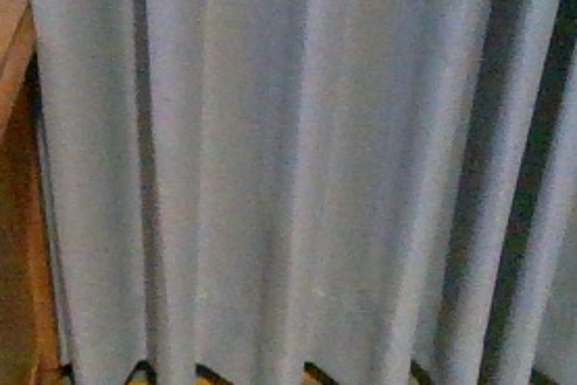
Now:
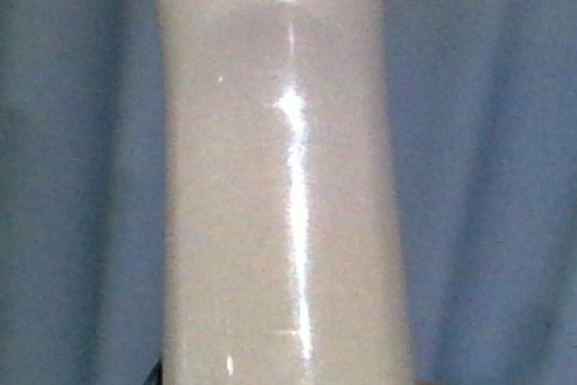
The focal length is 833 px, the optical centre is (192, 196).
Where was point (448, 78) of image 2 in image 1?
out of view
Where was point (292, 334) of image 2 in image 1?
out of view
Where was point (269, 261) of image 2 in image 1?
out of view
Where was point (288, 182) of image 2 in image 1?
out of view
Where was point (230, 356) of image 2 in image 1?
out of view
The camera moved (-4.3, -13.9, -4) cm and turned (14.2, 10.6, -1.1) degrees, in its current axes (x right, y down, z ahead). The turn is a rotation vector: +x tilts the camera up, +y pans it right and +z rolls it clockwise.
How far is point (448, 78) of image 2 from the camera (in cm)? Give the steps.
Same point in image 1: out of view, so can't triangulate
Depth by eye: about 61.5 cm
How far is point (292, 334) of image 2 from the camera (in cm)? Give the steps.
Same point in image 1: out of view, so can't triangulate
Depth by eye: about 7.4 cm
